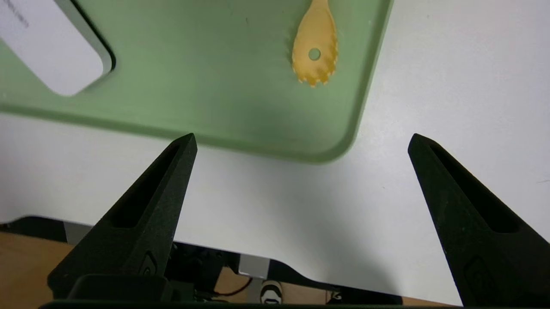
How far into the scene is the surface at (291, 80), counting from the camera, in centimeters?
24.7 cm.
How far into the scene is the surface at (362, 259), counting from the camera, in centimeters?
32.8 cm.
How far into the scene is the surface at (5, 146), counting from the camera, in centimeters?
30.3 cm.
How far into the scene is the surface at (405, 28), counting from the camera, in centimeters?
22.4 cm.
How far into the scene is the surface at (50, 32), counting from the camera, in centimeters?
21.6 cm.
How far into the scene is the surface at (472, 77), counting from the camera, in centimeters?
23.5 cm.
